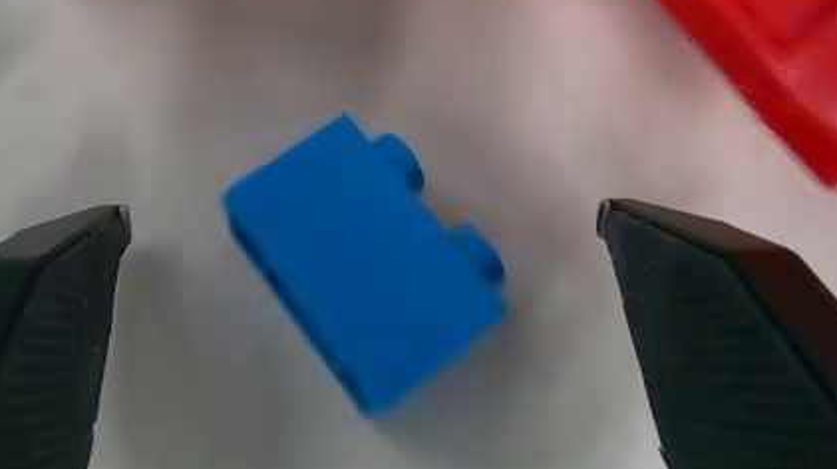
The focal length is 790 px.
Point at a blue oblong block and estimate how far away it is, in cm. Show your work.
Location: (370, 261)
Edge pixels: (292, 145), (450, 362)
Apparent size = √((450 - 292)² + (362 - 145)²) = 268 px
Physical size ≈ 3.2 cm
Distance from the camera = focal length · physical size / apparent size = 790 · 3.2 / 268 = 9.4 cm
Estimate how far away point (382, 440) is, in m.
0.103
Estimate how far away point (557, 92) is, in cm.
12.2
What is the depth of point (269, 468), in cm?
10.2
